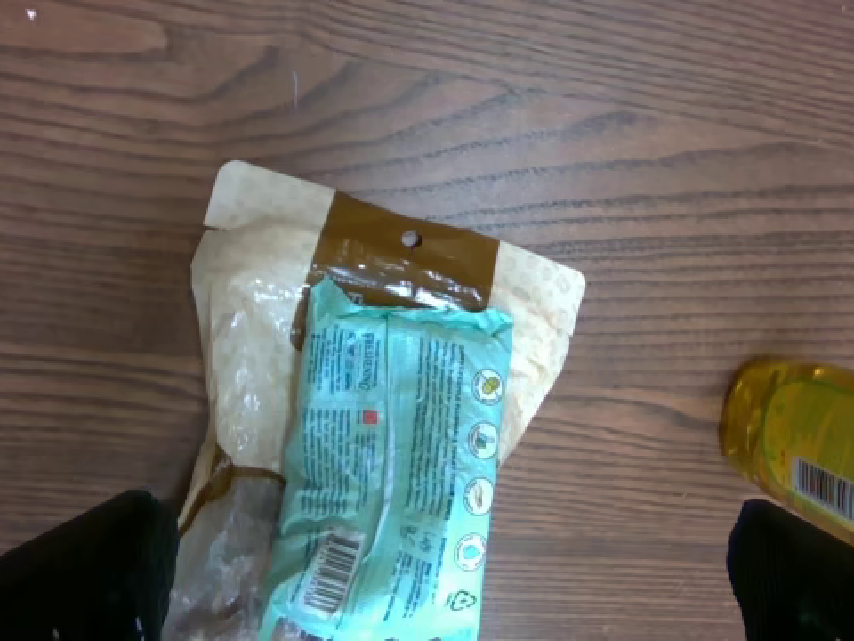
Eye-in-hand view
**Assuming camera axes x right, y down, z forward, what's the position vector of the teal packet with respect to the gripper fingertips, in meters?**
(-0.023, 0.053, 0.101)

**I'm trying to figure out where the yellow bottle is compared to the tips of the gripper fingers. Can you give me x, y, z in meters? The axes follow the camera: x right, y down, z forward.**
(0.152, 0.010, 0.129)

